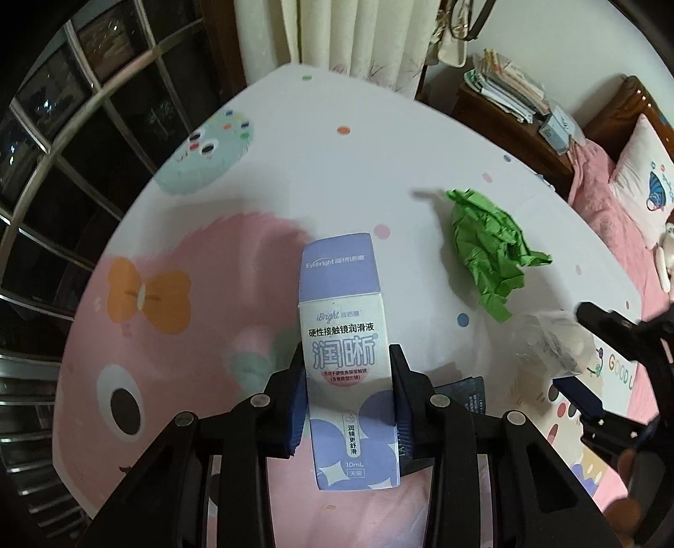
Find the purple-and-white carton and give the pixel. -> (343,337)
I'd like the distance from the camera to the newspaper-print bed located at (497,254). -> Not visible.
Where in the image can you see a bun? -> Bun not visible.
